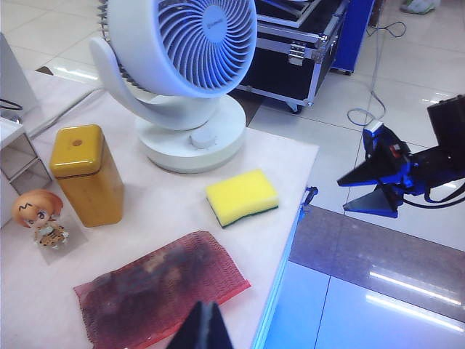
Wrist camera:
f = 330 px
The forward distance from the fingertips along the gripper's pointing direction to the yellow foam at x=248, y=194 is 37.9 centimetres.
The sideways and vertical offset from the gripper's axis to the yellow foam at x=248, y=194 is 2.0 centimetres right and 20.1 centimetres down.
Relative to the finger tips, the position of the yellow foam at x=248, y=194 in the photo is higher.
